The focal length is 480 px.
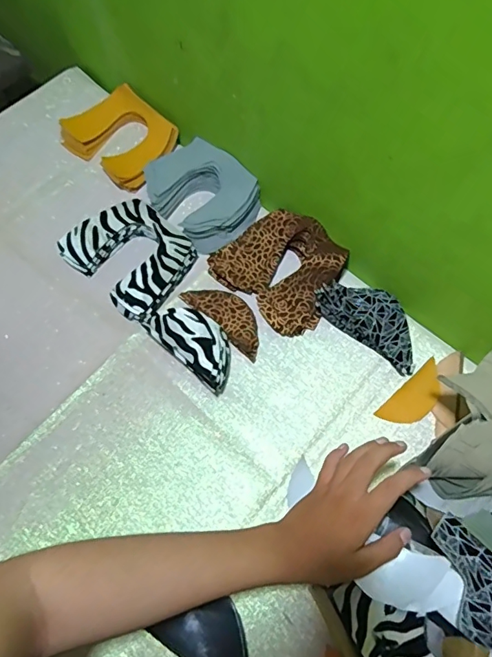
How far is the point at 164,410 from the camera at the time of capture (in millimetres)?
576

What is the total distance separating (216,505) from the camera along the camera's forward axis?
52.9 centimetres

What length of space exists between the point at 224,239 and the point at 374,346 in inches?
9.67

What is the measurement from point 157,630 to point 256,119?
57.5 cm

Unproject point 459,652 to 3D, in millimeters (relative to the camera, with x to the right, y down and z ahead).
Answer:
(183, 278, 391)

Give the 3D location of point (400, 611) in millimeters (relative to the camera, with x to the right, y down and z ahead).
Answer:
(134, 246, 400)

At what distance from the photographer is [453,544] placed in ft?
1.250

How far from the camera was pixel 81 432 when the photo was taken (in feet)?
1.844

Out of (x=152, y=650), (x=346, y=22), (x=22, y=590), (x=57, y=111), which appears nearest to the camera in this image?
(x=22, y=590)

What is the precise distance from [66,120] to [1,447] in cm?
47.9

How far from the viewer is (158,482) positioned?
1.774 ft

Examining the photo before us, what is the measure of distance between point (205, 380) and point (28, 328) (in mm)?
249

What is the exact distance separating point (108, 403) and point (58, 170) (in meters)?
0.369

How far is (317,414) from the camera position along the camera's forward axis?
575 mm

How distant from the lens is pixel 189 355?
55.3 cm

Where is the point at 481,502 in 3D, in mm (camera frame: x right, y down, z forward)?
(231, 171, 455)

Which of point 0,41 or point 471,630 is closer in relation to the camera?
point 471,630

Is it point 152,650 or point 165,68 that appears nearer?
point 152,650

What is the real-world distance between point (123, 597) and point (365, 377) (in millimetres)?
378

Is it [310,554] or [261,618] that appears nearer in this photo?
[310,554]

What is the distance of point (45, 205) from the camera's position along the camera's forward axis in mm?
702

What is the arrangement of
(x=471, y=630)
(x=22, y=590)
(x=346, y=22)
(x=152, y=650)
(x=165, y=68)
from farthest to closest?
(x=165, y=68), (x=152, y=650), (x=346, y=22), (x=471, y=630), (x=22, y=590)

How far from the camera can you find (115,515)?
20.79 inches
